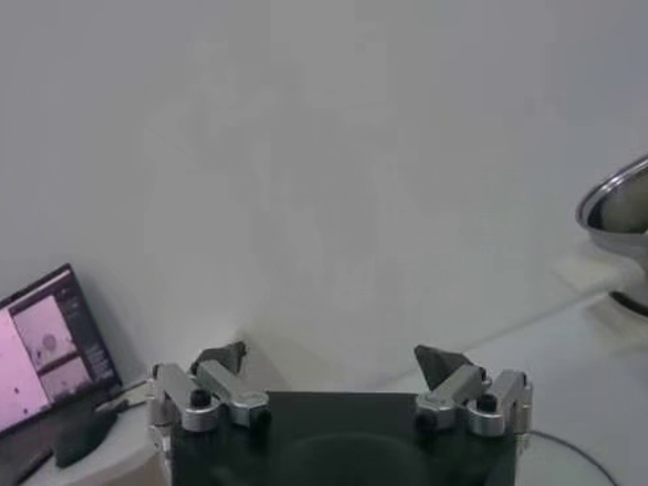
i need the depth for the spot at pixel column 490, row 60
648 mm

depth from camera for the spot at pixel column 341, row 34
680 mm

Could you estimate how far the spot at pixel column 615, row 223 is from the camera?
446 mm

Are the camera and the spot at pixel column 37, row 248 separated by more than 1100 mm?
no

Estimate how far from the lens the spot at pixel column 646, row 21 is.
601 mm

